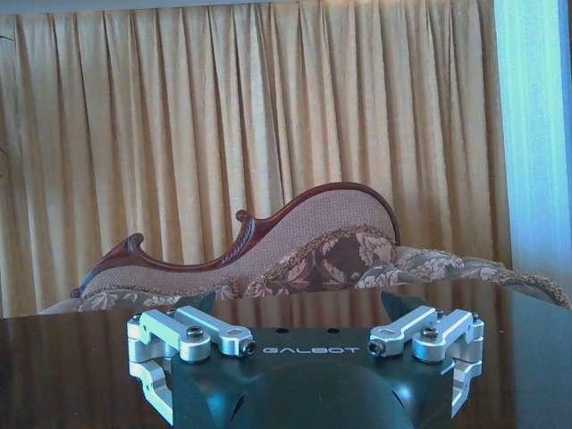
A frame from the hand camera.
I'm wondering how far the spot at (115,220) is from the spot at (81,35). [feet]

~4.0 ft

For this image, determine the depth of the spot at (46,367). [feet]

~1.3 ft

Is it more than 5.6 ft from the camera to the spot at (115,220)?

yep

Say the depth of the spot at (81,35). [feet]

~7.4 ft

